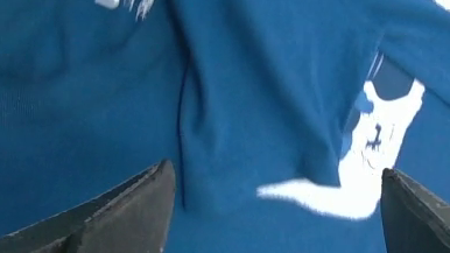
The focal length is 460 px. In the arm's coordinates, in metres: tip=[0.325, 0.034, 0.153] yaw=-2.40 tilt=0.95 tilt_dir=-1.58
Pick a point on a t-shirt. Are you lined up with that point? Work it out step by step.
T-shirt: at (191, 11)
Where the gripper would land if it went straight down: (110, 107)
Gap right in the image ≈ 0.045 m
Gap up in the image ≈ 0.051 m
Image right, in the arm's axes = (cos(yaw), sin(yaw)) = (cos(-2.40), sin(-2.40)) = (-0.737, -0.675)
Image up, in the arm's axes = (-sin(yaw), cos(yaw)) = (0.675, -0.737)
Move = gap right · image right + gap up · image up = 0.045 · (-0.737, -0.675) + 0.051 · (0.675, -0.737) = (0.001, -0.068) m
Target = tip + move = (0.325, 0.034) + (0.001, -0.068) = (0.326, -0.034) m
Length of the move = √(0.001² + (-0.068)²) = 0.068 m
Lined up (within 0.02 m)? 0.068 ≥ 0.02, so no
